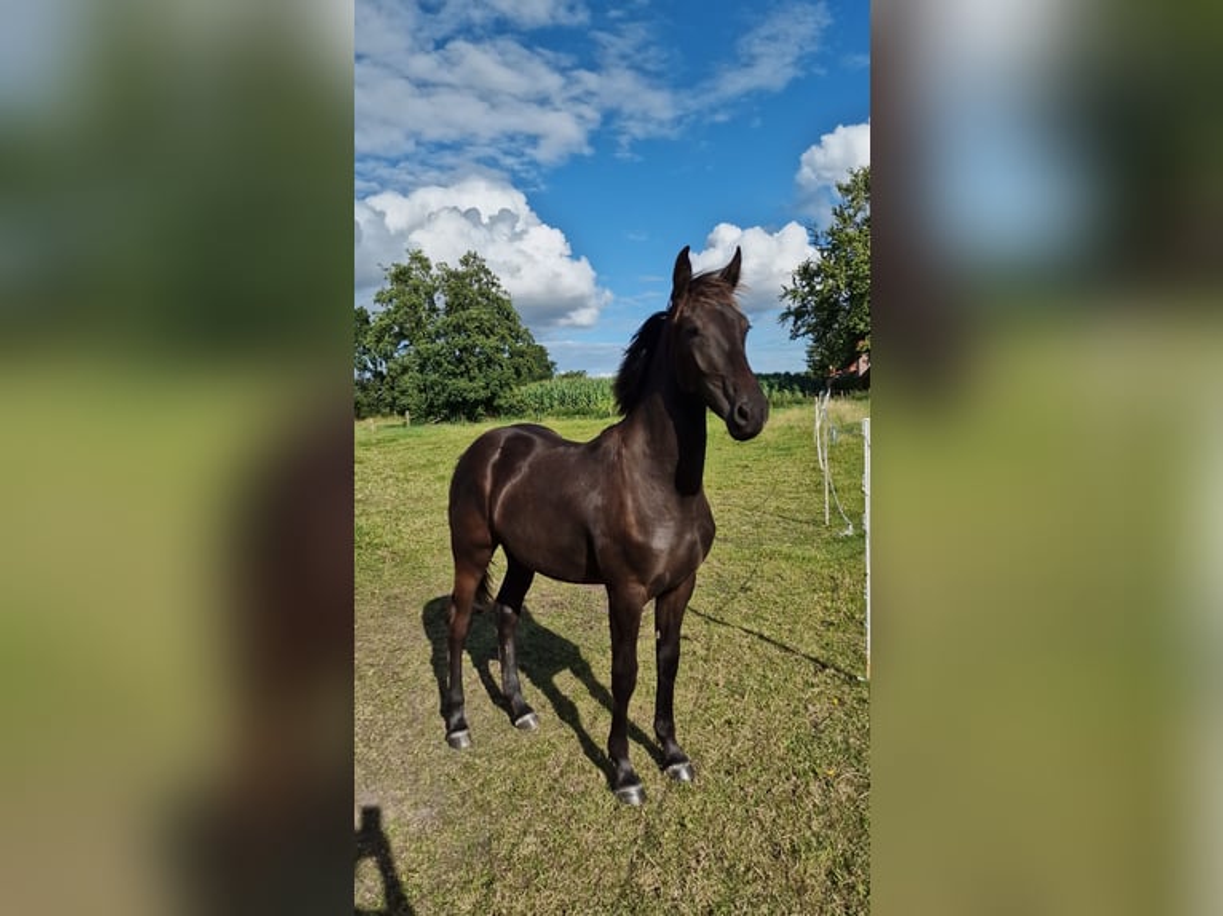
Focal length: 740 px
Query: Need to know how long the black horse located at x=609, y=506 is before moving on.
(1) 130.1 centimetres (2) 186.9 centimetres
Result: 2
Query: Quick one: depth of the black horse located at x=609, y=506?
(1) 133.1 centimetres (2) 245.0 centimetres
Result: 2
